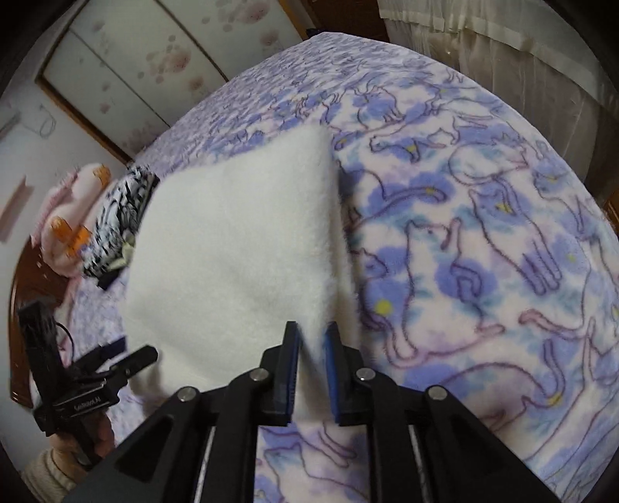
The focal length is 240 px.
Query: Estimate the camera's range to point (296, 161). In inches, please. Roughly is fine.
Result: 8 inches
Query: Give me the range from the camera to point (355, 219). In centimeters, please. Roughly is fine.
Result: 22 centimeters
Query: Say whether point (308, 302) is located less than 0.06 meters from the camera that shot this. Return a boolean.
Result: False
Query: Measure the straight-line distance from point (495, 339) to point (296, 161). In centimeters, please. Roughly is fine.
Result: 22 centimeters
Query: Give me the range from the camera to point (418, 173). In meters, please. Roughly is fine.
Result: 0.20 meters
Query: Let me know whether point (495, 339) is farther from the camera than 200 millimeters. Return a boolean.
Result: False
